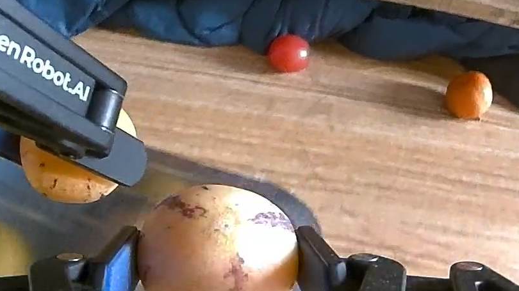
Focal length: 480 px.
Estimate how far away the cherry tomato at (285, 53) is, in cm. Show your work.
Real size ≈ 2.6 cm
Opposite edges: (266, 53), (309, 53)
Size in pixels = 309 - 266 = 43 px
Depth = focal length · real size / size in pixels = 480 · 2.6 / 43 = 29.0 cm
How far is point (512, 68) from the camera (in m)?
0.271
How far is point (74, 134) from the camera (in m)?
0.124
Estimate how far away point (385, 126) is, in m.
0.267
